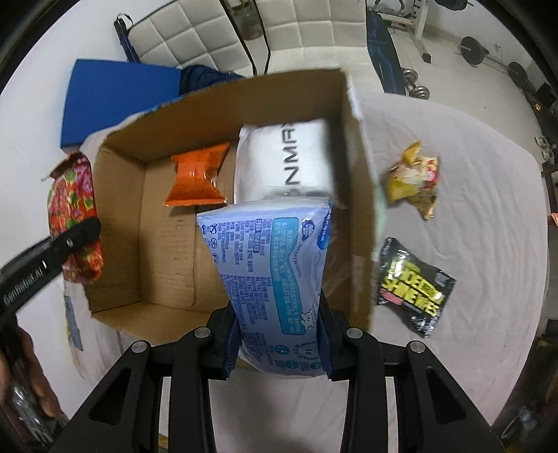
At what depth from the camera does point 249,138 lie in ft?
0.700

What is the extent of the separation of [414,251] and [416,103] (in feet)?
0.706

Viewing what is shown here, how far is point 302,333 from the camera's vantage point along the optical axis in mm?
92

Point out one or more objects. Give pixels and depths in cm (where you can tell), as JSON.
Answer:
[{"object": "crumpled yellow snack bag", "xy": [415, 178], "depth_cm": 19.1}, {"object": "orange snack packet", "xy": [197, 175], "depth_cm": 23.3}, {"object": "light grey cloth", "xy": [481, 181]}]

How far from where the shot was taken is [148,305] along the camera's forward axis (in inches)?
10.66

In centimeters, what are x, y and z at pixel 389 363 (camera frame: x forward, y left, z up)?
(6.2, -4.2, -4.9)

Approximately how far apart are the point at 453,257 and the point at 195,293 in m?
0.344

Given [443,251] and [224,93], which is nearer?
[224,93]

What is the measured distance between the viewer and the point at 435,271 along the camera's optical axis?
0.207 meters

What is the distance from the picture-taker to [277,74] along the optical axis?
6.12 inches

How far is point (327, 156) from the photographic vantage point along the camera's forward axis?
7.76 inches

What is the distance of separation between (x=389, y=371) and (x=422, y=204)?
21.8 cm

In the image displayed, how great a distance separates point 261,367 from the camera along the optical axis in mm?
100

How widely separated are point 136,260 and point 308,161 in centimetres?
29.8

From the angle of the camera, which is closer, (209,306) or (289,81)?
(289,81)

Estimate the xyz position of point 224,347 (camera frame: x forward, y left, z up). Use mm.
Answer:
(73, 21, -44)

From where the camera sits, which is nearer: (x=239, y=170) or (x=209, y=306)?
(x=239, y=170)

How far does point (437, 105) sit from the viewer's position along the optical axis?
21.3cm
